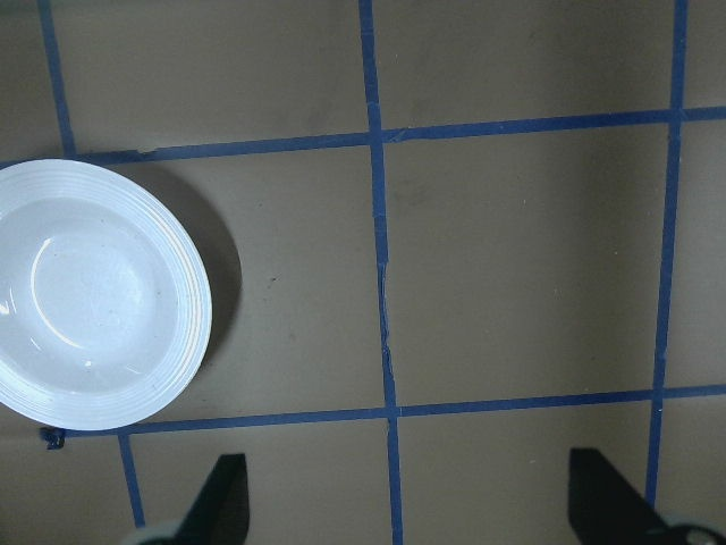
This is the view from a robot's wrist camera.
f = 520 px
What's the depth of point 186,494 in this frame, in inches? approximately 19.3 in
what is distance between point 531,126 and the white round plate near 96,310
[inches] approximately 15.2 in
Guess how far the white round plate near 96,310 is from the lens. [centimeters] approximately 44.0 cm
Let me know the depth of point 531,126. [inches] approximately 16.3 in
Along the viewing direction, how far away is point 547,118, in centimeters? approximately 41.3 cm
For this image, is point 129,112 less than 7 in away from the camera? no
